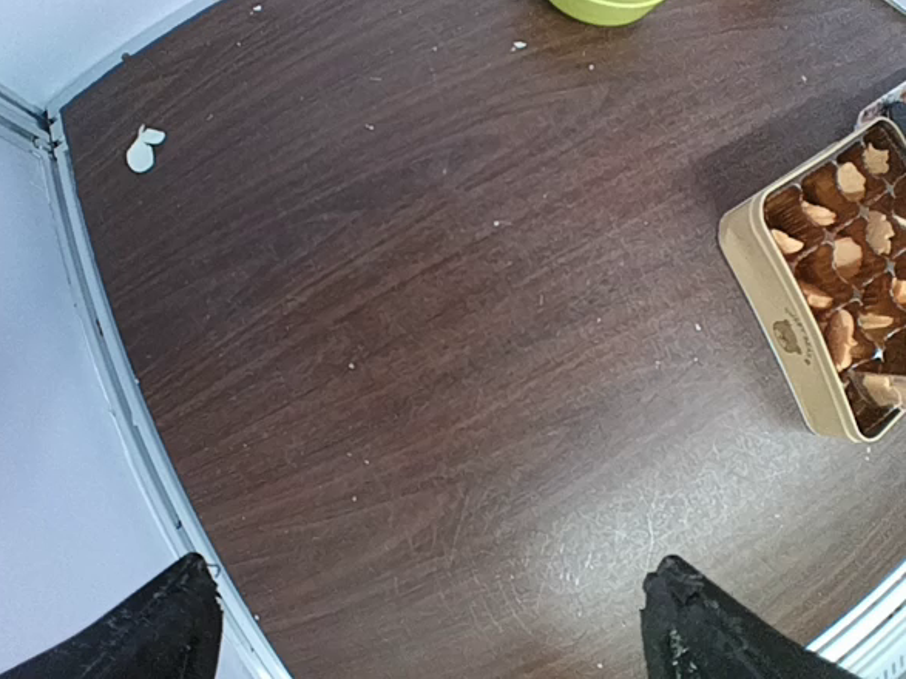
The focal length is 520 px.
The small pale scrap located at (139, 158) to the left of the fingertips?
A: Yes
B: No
A
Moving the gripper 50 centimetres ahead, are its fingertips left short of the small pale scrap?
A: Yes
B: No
B
